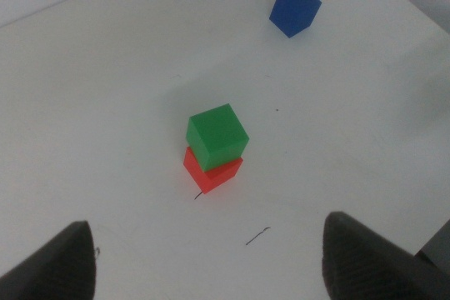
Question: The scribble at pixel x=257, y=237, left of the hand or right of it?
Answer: Right.

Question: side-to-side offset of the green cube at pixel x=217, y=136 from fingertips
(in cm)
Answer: Right by 1.7 cm.

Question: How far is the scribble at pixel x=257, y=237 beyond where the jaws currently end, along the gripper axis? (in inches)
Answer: 11.3 in.

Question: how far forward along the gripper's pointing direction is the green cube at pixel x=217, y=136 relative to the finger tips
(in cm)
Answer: 27.6 cm.

